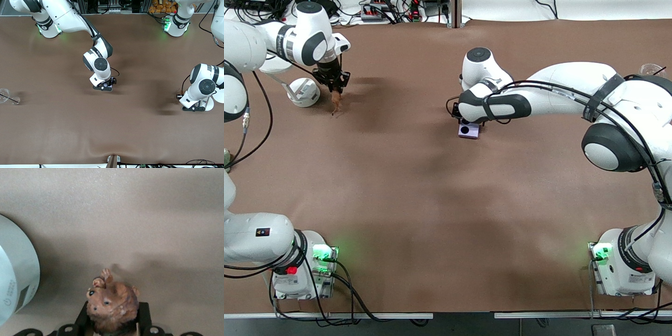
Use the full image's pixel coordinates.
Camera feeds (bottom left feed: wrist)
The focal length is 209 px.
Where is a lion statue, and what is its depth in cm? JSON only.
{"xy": [114, 307], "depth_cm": 12.3}
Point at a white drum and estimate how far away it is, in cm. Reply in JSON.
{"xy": [1, 269], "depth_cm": 18.0}
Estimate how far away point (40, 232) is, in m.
0.205
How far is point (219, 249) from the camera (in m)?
0.185
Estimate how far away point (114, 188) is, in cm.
18.4
